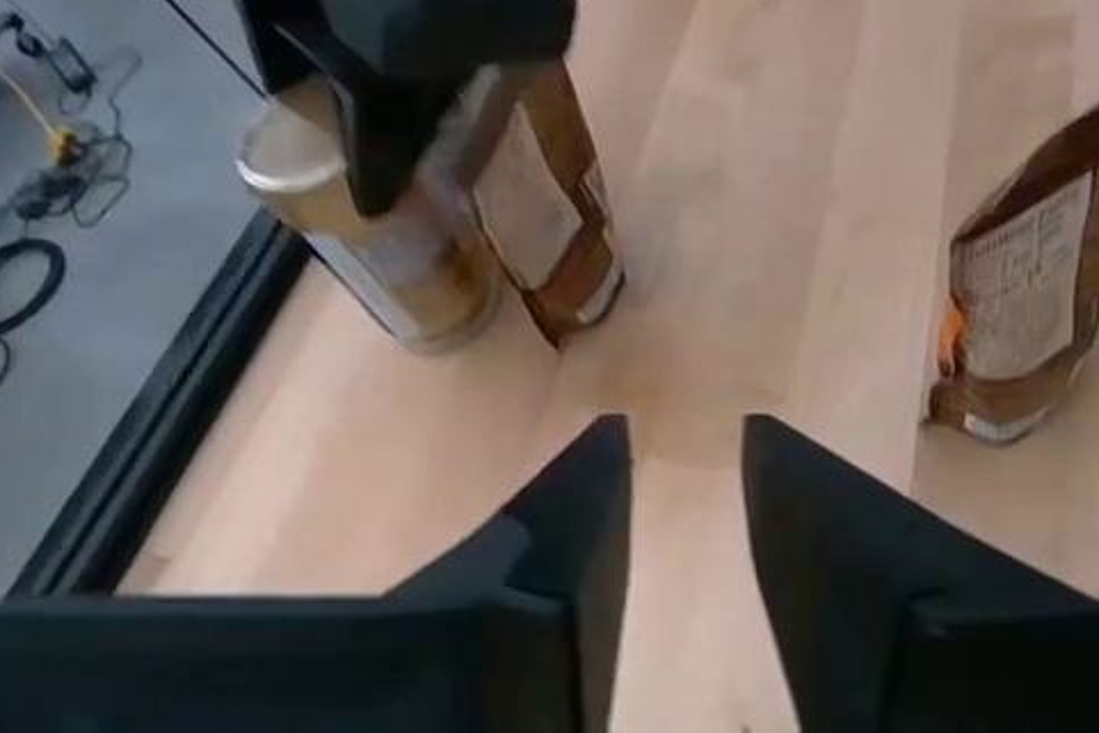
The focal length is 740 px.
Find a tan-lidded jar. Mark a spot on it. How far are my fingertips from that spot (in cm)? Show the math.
Where the fingertips would meet: at (685, 459), depth ≈ 11.0 cm
Tan-lidded jar: at (410, 256), depth ≈ 27.2 cm
Forward = object depth - fingertip depth = 27.2 - 11.0 = 16.2 cm
Right of the fingertips ≈ -8.6 cm
Down from the fingertips ≈ -4.6 cm
Total distance = √(forward² + right² + down²) = √(16.2² + (-8.6)² + (-4.6)²) = 18.9 cm
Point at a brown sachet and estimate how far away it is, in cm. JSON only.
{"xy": [1049, 240], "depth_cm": 18.2}
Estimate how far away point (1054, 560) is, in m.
0.23
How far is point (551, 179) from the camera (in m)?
0.27
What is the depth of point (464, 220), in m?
0.28
